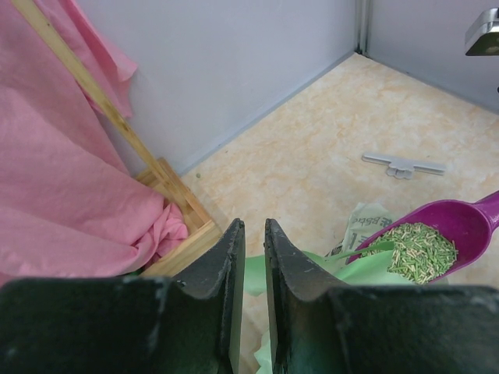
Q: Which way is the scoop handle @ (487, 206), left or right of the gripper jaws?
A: The answer is right.
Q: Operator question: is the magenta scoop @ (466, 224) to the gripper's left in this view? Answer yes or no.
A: no
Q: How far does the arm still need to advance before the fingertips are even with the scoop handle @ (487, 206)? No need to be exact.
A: About 7 centimeters.
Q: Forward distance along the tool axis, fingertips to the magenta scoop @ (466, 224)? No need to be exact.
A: The magenta scoop @ (466, 224) is 6 centimeters ahead.
